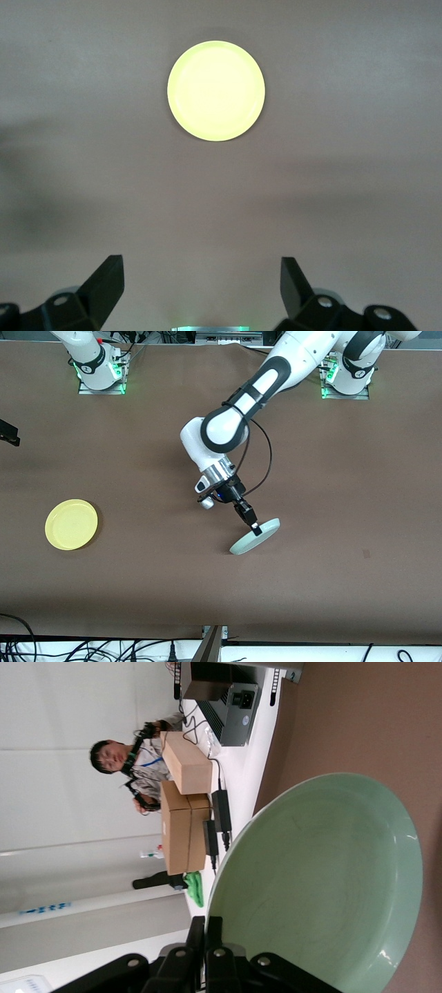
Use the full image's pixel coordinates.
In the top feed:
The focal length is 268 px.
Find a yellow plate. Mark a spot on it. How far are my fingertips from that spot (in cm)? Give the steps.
Where the fingertips would meet: at (204, 263), depth: about 16.4 cm
Yellow plate: at (215, 90), depth: about 51.4 cm
Ahead = object depth - fingertip depth = 51.4 - 16.4 = 35.0 cm
Right of the fingertips: about -0.3 cm
Down from the fingertips: about -20.6 cm
Distance = sqrt(ahead^2 + right^2 + down^2) = sqrt(35.0^2 + (-0.3)^2 + (-20.6)^2) = 40.6 cm
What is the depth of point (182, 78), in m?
0.50
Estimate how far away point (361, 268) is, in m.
0.61
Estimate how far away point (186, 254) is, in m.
0.60
